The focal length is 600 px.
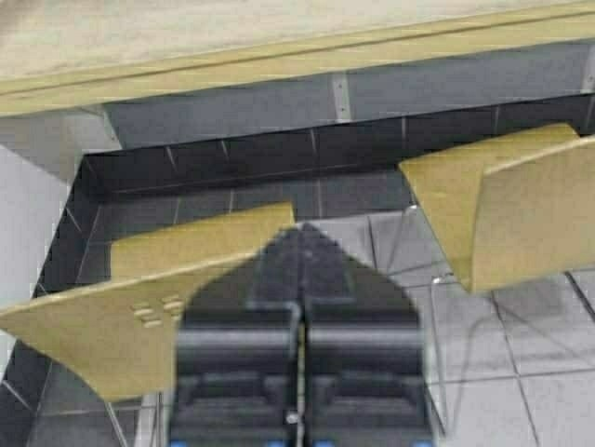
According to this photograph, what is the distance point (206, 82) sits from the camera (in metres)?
1.163

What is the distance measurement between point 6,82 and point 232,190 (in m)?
0.780

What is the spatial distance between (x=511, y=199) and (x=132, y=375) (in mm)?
624

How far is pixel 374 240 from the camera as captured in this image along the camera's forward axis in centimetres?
163.1

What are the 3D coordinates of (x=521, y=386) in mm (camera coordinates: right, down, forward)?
(419, 381, 1291)

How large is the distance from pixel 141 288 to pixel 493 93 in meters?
1.255

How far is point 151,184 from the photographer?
1850 mm

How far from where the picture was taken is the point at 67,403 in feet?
4.583

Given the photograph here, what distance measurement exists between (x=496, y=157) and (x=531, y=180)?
0.501 metres

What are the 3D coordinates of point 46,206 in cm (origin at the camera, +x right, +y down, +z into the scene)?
(-73.9, -0.9, 159.0)

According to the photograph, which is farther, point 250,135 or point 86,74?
point 250,135

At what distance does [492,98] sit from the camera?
169.0 centimetres

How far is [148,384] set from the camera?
96.2 centimetres

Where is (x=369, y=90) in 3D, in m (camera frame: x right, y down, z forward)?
(0.121, -0.329, 1.669)

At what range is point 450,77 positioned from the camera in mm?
1646

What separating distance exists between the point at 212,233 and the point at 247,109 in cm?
67.6

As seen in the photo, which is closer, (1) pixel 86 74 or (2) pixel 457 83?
(1) pixel 86 74

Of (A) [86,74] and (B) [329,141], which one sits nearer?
(A) [86,74]

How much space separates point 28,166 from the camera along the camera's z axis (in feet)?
5.007

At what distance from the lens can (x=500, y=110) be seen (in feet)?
5.593

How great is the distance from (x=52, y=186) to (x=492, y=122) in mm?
1238
